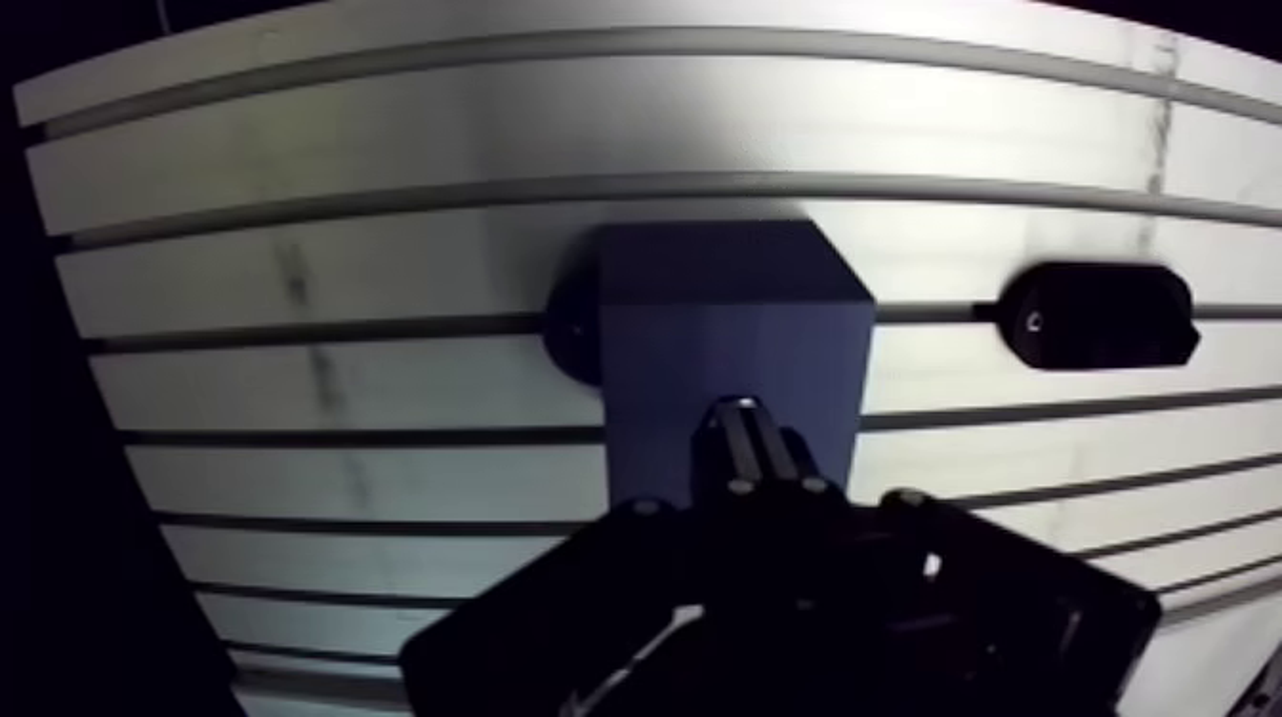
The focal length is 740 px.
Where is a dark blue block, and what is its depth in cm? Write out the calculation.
Position in the image: (737, 300)
Edges: (603, 367), (866, 355)
Apparent span = sqrt((866 - 603)**2 + (367 - 355)**2) = 263 px
True span ~ 7.3 cm
Depth = focal length * true span / apparent span = 740 * 7.3 / 263 = 20.5 cm
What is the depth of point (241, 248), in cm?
25.2
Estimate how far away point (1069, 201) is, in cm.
24.6
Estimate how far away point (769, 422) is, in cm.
16.6
